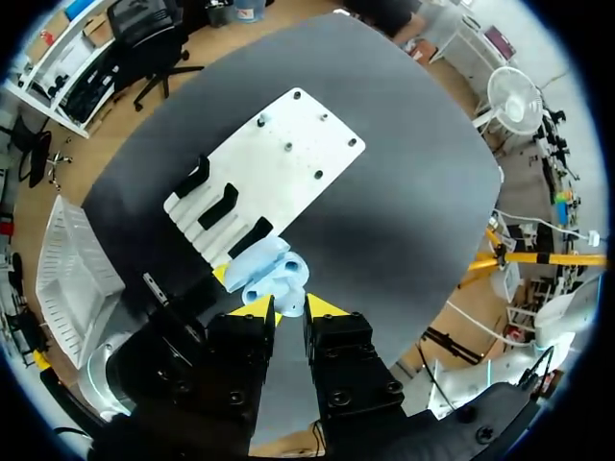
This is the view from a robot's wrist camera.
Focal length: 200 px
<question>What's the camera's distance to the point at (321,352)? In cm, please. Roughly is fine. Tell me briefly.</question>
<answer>7 cm or so.</answer>
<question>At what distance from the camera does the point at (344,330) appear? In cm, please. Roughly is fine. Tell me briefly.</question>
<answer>That's 7 cm.</answer>
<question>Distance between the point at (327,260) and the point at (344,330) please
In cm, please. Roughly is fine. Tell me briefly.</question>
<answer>That's roughly 21 cm.</answer>
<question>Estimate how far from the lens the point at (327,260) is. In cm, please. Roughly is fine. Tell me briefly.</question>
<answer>Close to 29 cm.</answer>
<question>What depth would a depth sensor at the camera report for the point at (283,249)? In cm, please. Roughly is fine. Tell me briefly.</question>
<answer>Maybe 13 cm.</answer>
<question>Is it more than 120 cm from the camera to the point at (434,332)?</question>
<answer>No.</answer>
